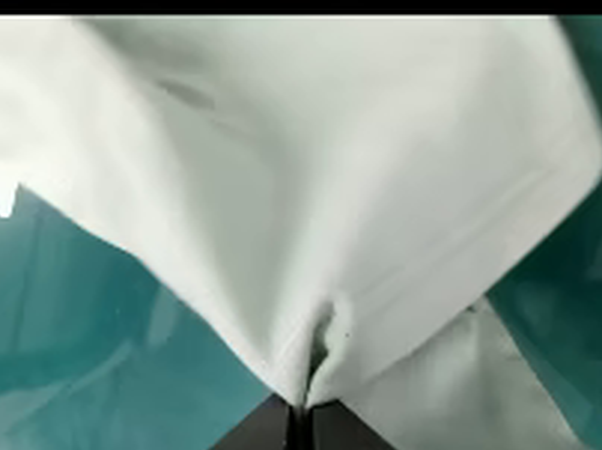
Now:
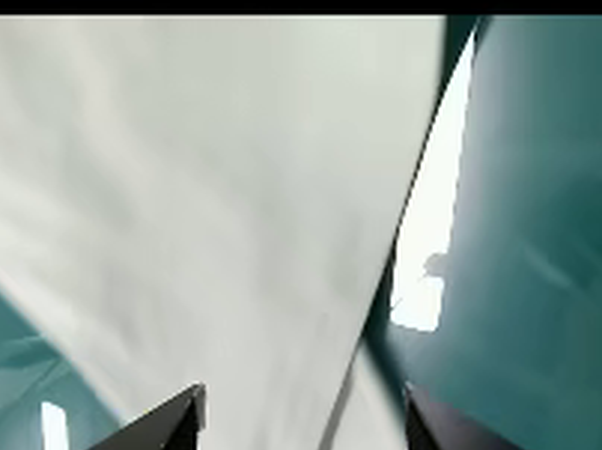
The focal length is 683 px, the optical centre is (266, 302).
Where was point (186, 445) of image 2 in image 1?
on the gripper
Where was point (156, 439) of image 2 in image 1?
on the gripper
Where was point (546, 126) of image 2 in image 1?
out of view
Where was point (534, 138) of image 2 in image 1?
out of view
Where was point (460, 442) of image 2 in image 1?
on the gripper
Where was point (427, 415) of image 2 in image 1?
on the gripper
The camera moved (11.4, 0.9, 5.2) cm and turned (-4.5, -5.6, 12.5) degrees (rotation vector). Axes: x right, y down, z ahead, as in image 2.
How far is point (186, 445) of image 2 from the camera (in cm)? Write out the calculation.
Match in image 1: it moves with the camera, so can't triangulate
Estimated depth: about 14.9 cm
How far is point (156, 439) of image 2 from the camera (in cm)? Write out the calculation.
Match in image 1: it moves with the camera, so can't triangulate
Estimated depth: about 13.3 cm
